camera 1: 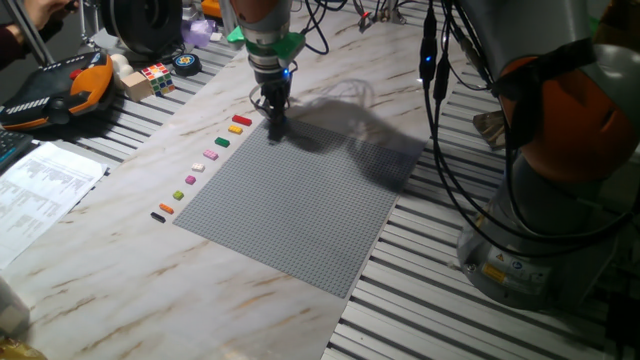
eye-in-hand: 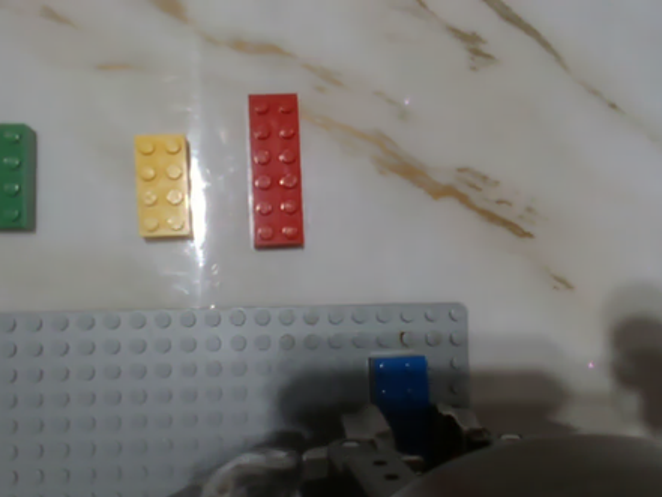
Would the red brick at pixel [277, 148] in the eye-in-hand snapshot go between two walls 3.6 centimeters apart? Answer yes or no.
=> Yes.
